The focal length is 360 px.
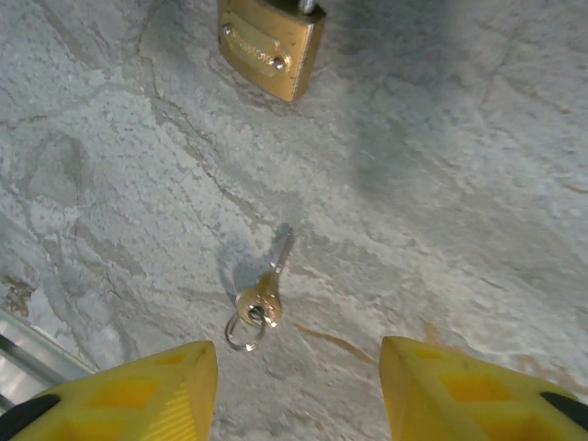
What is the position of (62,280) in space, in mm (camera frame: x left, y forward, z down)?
(97, 147, 25)

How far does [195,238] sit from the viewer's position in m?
0.127

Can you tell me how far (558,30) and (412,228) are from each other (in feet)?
0.202

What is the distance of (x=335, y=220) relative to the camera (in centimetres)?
11.2

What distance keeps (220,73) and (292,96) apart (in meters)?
0.031

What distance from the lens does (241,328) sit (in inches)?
4.93

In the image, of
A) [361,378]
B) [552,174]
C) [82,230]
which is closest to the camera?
[552,174]

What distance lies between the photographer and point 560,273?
0.314ft

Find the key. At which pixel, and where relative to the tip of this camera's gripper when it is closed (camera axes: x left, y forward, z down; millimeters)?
(265, 291), offset (11, 26, -12)

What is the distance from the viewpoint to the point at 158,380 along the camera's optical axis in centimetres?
7.1

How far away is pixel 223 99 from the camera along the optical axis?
0.118 m

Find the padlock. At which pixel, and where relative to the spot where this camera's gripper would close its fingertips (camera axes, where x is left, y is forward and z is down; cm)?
[271,46], offset (0.7, -0.2, -8.0)

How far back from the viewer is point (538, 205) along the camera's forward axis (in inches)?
3.76

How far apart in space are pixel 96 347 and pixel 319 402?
94 mm

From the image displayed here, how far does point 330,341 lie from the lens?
117 mm

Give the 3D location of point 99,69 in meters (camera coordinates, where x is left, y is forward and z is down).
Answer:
(0.072, 0.131, -0.055)

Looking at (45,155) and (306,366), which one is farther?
(45,155)

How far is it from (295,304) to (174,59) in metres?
0.093

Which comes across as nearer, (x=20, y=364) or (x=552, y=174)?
(x=552, y=174)
